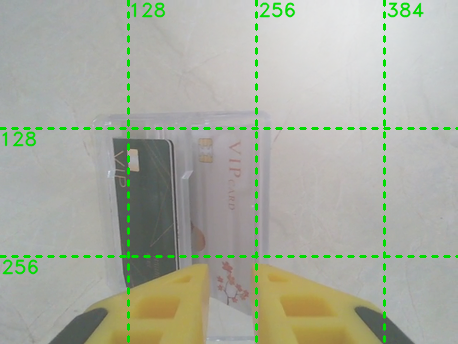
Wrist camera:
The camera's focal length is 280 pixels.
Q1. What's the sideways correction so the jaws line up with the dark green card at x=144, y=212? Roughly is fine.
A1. Centering the tool tip on the dark green card at x=144, y=212 calls for a sideways translation of 41 millimetres left.

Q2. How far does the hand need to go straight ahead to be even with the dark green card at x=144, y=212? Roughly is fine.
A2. The axial distance from the jaws to the dark green card at x=144, y=212 is 46 millimetres.

